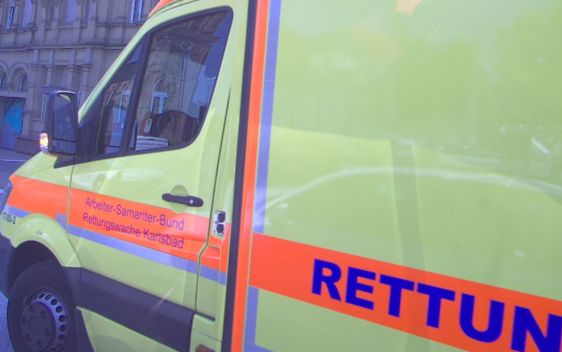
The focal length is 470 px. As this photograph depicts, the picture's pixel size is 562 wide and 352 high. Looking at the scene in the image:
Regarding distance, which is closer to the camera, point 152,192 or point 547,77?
point 547,77

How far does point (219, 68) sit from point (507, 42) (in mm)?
1185

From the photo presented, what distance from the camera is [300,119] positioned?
1.66m

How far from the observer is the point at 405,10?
153 centimetres

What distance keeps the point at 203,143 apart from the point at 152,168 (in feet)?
1.05

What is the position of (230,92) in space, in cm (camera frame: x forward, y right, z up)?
(202, -22, 35)

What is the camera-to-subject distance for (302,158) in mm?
1751

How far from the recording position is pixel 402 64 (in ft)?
4.37

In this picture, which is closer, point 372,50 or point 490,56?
point 490,56

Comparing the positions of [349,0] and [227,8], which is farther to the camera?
[227,8]

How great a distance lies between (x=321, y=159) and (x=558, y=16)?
0.84 meters

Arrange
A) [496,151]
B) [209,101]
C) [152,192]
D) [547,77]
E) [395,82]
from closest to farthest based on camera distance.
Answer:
[496,151], [547,77], [395,82], [209,101], [152,192]

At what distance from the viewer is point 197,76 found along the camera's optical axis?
197cm

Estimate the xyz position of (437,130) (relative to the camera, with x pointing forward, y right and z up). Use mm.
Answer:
(1252, 417, 118)

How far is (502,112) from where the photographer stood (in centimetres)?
139

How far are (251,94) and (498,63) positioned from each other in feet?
2.72

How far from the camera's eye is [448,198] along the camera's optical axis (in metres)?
1.46

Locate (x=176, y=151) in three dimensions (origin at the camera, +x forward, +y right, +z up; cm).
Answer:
(215, -49, 11)

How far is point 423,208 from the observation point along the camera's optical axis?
1501 millimetres

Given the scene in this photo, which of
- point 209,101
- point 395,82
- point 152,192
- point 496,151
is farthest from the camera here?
point 152,192

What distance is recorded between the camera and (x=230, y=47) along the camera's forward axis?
2.02 meters

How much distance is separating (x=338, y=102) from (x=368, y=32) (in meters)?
0.38

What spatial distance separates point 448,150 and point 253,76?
2.51 feet
